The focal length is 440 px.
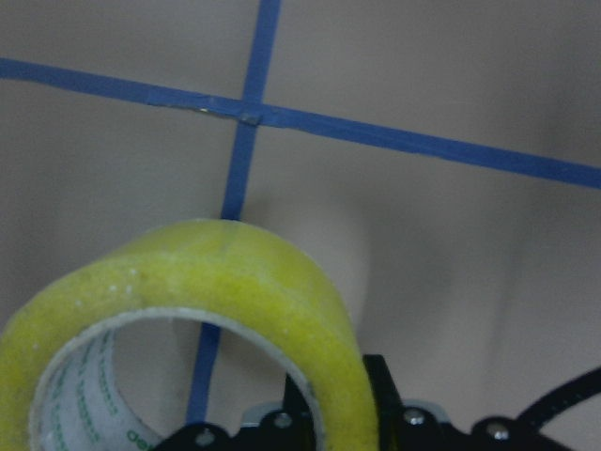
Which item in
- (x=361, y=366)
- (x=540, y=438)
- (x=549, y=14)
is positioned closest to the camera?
(x=540, y=438)

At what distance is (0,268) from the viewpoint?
221mm

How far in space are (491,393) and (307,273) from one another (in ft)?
0.414

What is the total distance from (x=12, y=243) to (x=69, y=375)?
0.112m

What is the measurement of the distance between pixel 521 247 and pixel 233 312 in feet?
0.520

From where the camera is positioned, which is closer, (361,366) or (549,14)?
(361,366)

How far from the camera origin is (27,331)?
11.9 centimetres

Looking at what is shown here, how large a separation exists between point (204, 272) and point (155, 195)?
0.112m

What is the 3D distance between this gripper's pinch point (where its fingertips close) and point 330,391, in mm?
41

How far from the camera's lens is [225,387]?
0.223 m

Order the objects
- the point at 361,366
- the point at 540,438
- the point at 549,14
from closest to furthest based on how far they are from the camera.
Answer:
the point at 540,438 → the point at 361,366 → the point at 549,14

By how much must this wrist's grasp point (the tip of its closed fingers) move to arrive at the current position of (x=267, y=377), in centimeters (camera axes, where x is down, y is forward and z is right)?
(1.8, 6.1, -3.0)

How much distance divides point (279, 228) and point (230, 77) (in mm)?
76

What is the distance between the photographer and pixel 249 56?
0.684 ft

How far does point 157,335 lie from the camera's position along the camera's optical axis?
0.222 m

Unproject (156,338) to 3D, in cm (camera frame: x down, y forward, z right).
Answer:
(5.7, 22.2, -7.4)

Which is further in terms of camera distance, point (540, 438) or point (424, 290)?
point (424, 290)

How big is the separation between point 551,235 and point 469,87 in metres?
0.082

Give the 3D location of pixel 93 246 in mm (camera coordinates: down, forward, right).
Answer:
(10, 219, -104)

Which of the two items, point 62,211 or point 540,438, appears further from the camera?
point 62,211

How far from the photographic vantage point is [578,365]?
216 mm

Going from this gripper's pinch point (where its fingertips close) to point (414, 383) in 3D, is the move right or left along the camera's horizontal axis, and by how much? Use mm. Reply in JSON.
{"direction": "right", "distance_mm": 45}

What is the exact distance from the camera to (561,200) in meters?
0.210

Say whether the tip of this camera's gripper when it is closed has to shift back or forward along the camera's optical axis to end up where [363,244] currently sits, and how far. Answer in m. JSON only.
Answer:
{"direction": "forward", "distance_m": 0.054}

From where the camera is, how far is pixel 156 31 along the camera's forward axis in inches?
8.21

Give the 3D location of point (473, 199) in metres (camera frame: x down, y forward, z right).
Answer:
(-0.013, 0.211, 0.083)

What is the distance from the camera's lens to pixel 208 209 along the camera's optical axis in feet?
0.705
